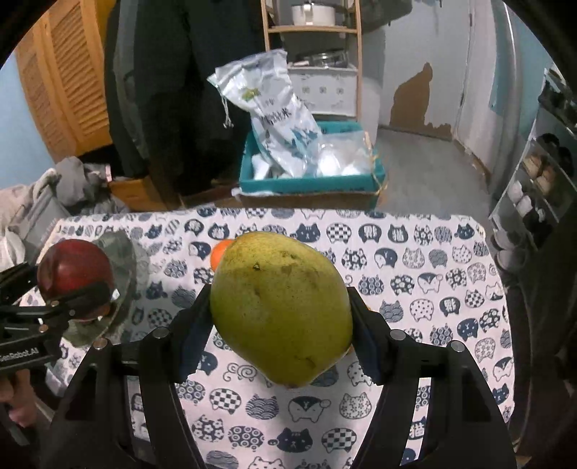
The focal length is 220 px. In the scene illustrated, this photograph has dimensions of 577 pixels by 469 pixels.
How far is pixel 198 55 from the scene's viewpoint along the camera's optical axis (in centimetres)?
40.7

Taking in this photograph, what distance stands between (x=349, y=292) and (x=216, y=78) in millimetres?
513

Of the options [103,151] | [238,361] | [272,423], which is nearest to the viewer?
[272,423]

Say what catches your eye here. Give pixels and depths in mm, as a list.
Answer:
- yellow-green pear (281, 310): 80 mm

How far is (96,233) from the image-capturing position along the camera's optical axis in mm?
420

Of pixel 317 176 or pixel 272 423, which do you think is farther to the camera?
pixel 317 176

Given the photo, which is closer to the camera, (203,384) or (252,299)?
(252,299)

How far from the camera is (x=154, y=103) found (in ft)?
1.40

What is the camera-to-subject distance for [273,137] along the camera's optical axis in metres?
0.52

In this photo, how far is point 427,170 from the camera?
104.4 cm

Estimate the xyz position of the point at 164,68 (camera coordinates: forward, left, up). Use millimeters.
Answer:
(387, 285, 411)

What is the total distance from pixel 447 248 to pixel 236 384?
1.287 ft

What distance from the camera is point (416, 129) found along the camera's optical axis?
4.280 ft

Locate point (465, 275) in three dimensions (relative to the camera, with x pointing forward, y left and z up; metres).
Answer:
(0.266, -0.307, -0.069)

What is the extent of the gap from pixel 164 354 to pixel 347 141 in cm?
51.7

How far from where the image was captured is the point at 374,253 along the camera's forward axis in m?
0.33

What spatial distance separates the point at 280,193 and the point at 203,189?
500mm

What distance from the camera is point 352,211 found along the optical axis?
1.187ft
